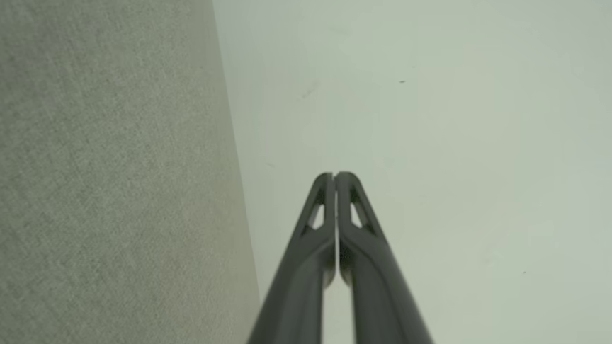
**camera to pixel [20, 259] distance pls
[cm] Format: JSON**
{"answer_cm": 13.8}

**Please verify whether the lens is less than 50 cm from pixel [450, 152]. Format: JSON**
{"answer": false}

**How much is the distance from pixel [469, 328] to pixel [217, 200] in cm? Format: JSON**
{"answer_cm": 96.9}

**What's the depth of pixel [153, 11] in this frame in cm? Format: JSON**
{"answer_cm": 22.3}

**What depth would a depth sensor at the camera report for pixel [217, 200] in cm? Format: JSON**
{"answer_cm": 34.6}

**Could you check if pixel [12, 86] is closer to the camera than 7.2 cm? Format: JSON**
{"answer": false}

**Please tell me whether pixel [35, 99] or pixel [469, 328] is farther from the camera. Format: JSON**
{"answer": "pixel [469, 328]"}

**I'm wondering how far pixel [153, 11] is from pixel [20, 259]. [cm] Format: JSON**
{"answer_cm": 16.3}

